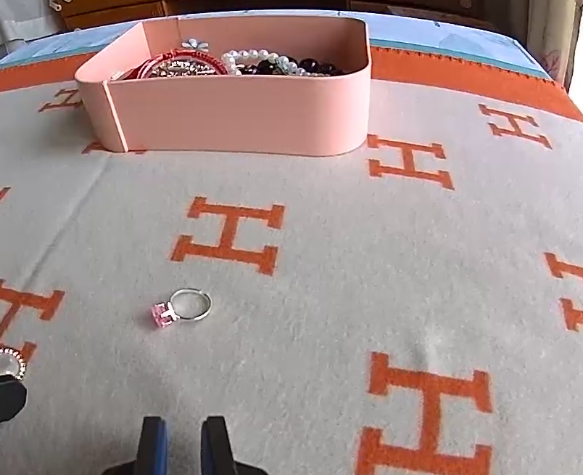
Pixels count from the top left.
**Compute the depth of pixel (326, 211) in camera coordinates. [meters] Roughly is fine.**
Estimated at 0.21 meters.

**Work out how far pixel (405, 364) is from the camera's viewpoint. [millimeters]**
148 millimeters from the camera.

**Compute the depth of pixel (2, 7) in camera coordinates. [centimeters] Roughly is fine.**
Around 101 centimeters.

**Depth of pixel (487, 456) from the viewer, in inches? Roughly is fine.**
5 inches or so.

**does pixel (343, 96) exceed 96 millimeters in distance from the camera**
Yes.

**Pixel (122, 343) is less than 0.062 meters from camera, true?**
No.

